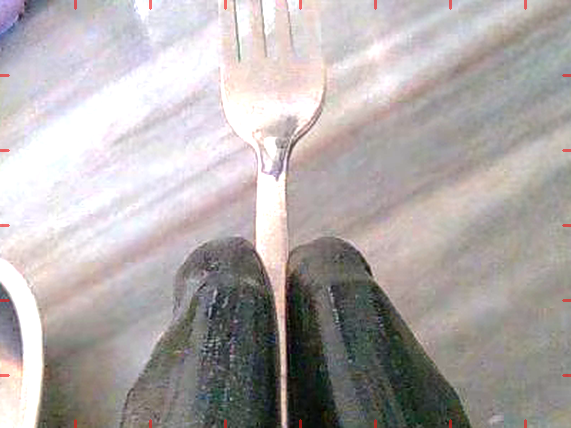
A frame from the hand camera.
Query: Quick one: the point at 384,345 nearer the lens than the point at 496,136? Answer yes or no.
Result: Yes.
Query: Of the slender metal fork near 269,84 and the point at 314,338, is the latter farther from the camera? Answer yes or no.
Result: No.
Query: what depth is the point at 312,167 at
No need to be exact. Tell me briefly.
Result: Maybe 170 millimetres.
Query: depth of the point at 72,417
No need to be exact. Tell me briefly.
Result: Roughly 146 millimetres.
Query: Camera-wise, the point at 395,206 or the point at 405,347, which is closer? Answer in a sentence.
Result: I'd say the point at 405,347.
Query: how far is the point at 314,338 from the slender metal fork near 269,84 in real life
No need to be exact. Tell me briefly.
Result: Looks like 83 millimetres.
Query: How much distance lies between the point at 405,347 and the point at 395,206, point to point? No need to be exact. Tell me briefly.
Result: About 79 millimetres, straight-line.
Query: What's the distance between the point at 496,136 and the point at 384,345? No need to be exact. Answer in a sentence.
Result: I get 96 millimetres.
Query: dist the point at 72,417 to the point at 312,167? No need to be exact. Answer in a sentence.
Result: I get 95 millimetres.
